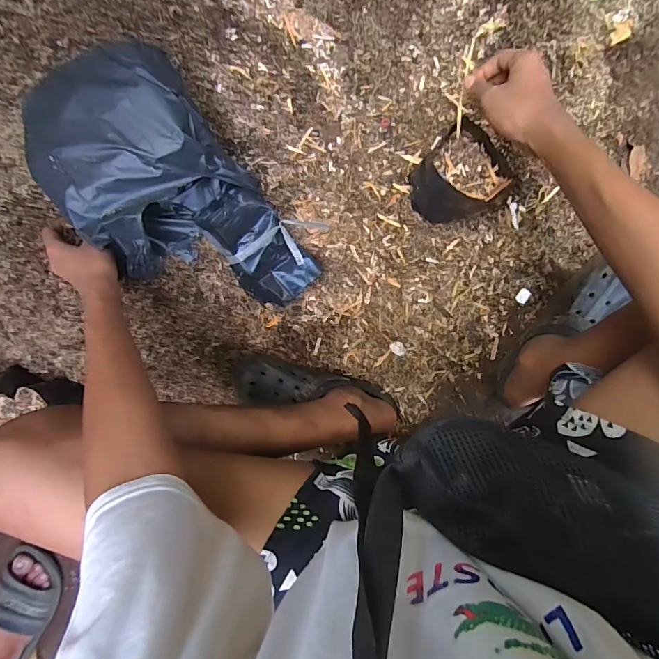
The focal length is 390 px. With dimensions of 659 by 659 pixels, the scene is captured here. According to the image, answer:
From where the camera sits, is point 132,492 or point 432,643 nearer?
point 432,643

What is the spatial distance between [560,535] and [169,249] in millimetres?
501

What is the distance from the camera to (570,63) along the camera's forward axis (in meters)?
0.486

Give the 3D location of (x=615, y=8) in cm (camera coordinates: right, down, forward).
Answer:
(38.8, -43.5, 52.6)

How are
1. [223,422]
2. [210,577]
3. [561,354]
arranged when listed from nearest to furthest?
[210,577]
[223,422]
[561,354]

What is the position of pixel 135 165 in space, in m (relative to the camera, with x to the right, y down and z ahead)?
(-0.209, -0.177, 0.426)

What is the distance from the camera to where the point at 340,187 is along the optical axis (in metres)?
0.589

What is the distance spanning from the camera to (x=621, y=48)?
543 millimetres

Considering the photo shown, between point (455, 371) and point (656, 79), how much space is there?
50.5 centimetres

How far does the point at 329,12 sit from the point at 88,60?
1.121ft

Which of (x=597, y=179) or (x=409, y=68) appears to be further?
(x=409, y=68)

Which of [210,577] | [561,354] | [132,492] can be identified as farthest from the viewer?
[561,354]

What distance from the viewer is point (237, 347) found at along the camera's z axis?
0.621 meters

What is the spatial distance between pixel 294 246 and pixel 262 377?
200 mm

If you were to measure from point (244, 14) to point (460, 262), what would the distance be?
46.0cm

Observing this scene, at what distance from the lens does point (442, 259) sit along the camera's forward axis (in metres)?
0.539

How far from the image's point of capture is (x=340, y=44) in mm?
569

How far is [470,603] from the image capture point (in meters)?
0.214

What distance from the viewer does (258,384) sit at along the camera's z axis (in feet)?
1.931

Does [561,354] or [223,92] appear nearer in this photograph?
[561,354]

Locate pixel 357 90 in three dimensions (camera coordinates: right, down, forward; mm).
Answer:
(42, -364, 596)

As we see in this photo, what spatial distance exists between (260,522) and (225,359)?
1.007 feet

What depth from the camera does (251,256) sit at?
20.47 inches
